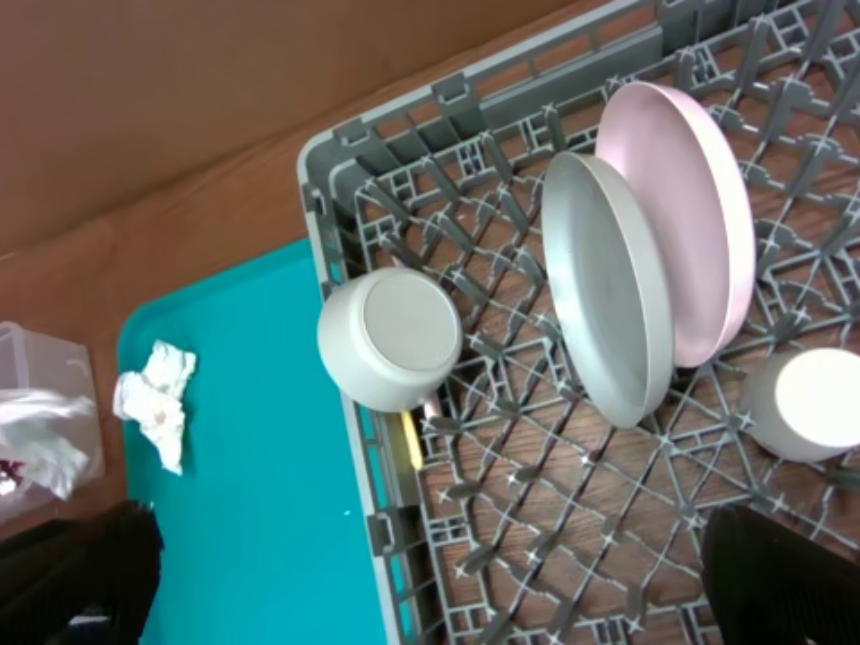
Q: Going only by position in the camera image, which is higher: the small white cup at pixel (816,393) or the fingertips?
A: the small white cup at pixel (816,393)
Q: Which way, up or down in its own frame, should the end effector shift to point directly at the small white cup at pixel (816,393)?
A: down
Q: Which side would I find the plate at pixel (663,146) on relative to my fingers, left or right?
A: right
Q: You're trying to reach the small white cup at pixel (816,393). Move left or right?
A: right
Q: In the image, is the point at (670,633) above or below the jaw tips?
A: below
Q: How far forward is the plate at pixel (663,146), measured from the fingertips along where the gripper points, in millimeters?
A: roughly 313 millimeters
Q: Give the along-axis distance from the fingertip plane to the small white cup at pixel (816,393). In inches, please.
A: roughly 8 inches
